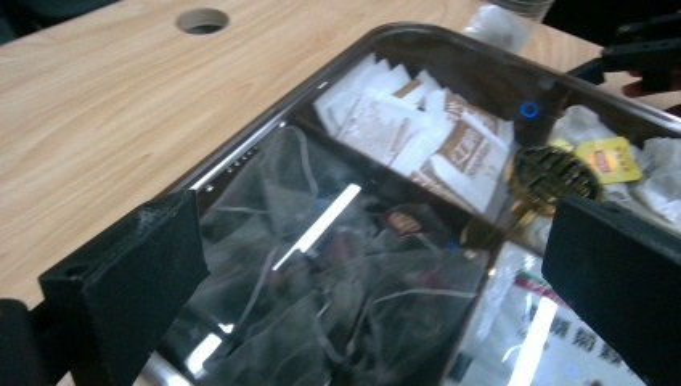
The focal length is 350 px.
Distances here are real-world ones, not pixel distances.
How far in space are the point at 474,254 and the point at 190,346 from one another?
110 mm

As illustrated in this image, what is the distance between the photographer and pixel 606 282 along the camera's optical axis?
72 mm

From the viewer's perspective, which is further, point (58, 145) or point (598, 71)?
point (598, 71)

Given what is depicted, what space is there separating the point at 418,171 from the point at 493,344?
9.2 cm

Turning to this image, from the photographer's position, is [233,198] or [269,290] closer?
[269,290]

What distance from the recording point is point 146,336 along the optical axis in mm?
68

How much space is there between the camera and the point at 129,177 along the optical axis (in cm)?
22.2

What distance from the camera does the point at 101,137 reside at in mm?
240

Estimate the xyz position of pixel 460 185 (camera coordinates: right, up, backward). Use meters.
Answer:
(0.066, 0.004, -0.194)

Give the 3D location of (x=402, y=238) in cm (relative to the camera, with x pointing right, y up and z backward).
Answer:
(2.8, -2.1, -16.1)

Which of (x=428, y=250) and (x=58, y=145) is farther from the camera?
(x=58, y=145)

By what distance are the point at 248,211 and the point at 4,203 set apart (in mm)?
164

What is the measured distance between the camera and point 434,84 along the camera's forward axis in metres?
0.260

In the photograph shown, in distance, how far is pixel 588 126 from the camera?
0.210m

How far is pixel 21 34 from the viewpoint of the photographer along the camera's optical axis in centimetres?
67.0

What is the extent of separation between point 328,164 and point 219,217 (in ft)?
0.194

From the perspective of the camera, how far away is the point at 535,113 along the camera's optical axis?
237mm

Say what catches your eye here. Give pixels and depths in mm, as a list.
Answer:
- yellow tag [615,156]: 203 mm
